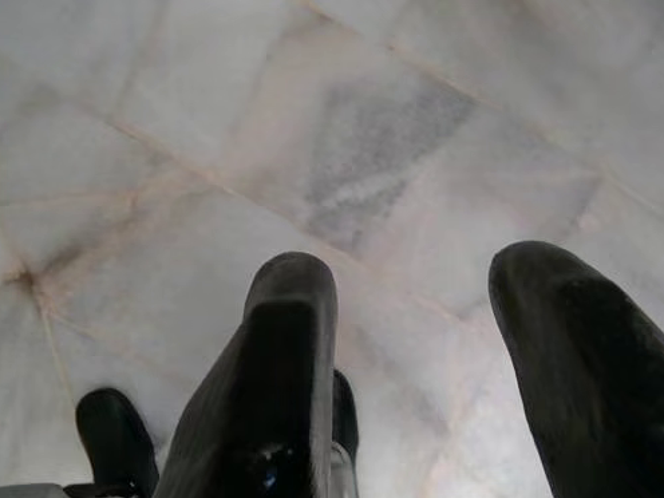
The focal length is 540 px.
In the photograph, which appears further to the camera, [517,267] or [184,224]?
[184,224]

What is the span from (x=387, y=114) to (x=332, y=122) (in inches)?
2.71

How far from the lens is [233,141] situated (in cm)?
67.8

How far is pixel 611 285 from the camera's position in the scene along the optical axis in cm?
7.7

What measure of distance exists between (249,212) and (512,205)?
0.322 meters

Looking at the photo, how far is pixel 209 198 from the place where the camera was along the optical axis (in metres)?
0.672

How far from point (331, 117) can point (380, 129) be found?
63 millimetres

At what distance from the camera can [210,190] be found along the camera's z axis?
26.48 inches

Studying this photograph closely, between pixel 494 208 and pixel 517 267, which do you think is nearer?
pixel 517 267

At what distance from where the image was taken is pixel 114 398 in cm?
64.3

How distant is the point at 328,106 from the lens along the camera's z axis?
2.222 feet

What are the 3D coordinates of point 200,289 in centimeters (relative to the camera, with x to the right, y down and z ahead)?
(-16.0, 5.0, 66.1)

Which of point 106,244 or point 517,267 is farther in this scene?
point 106,244

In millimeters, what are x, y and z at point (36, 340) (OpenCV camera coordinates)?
(-359, 112, 664)

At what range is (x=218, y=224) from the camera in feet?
2.191

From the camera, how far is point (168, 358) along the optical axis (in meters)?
0.654

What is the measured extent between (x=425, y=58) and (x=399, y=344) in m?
0.358

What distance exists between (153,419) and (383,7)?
0.584 meters

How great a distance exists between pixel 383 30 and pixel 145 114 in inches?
12.50

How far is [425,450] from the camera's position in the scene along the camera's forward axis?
0.632m

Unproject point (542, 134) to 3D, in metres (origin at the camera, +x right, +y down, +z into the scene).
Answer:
(0.261, -0.141, 0.660)
